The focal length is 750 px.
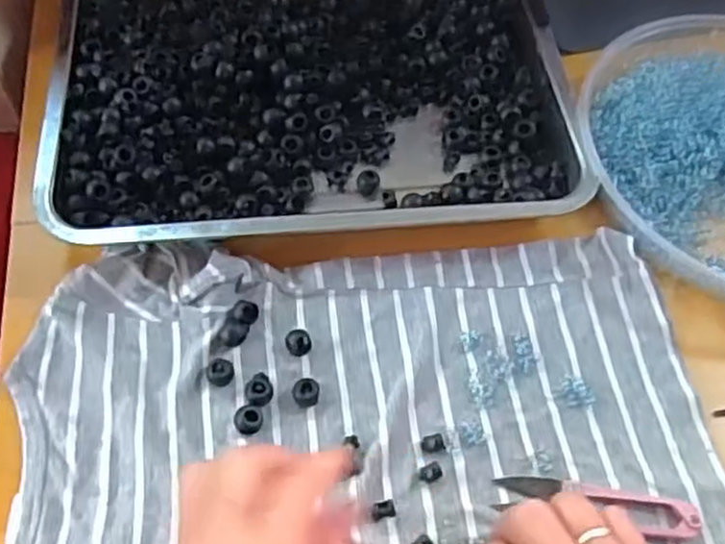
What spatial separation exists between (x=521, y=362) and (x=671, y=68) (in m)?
0.243

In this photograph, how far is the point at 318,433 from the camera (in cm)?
42.0

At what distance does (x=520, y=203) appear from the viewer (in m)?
0.475

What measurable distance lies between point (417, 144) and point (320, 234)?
0.107 m

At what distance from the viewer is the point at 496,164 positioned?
503 millimetres

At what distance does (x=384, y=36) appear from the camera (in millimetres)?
543

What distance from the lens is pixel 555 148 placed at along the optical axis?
1.638 feet

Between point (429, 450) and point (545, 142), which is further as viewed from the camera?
point (545, 142)

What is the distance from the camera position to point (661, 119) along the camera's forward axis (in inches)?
19.84

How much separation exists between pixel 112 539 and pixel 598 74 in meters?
0.412

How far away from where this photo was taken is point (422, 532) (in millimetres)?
398

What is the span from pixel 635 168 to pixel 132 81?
0.332 meters

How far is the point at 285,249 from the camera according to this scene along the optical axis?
0.467 metres

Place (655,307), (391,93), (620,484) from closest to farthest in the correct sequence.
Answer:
1. (620,484)
2. (655,307)
3. (391,93)

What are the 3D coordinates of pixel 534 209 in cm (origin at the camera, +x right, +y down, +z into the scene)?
(10.6, -4.0, 47.1)

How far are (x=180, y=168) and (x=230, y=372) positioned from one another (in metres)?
0.138

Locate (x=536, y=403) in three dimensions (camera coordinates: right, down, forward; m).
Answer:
(0.097, 0.073, 0.436)

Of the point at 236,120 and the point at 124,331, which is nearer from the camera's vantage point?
the point at 124,331

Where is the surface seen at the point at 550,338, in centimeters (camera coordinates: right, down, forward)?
(11.1, 3.9, 45.5)

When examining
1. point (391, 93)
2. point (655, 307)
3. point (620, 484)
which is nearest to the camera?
point (620, 484)

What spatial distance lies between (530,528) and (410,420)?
94 mm

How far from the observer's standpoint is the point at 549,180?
49.0 centimetres
